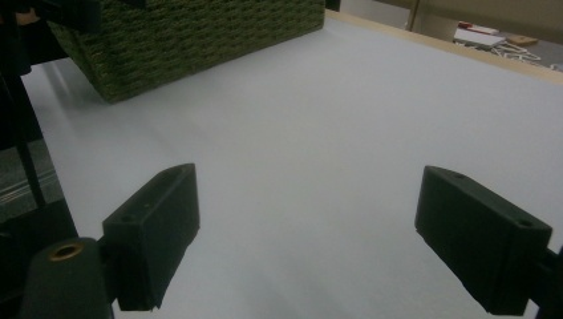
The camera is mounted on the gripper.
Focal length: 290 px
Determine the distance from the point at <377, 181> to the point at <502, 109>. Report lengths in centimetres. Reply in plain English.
About 18.8 cm.
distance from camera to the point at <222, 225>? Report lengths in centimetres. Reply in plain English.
Close to 22.0 cm.
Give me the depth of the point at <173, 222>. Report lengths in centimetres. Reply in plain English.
Roughly 8.0 cm from the viewpoint.
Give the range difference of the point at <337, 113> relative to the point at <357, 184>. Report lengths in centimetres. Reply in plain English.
The point at <337, 113> is farther by 7.8 cm.
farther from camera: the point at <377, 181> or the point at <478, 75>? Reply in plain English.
The point at <478, 75>.
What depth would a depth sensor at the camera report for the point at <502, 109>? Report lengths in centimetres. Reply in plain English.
It's roughly 31.3 cm from the lens.
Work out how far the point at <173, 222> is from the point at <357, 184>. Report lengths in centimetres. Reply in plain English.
19.0 cm
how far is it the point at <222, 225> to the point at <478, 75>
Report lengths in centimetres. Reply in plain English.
About 37.2 cm apart.
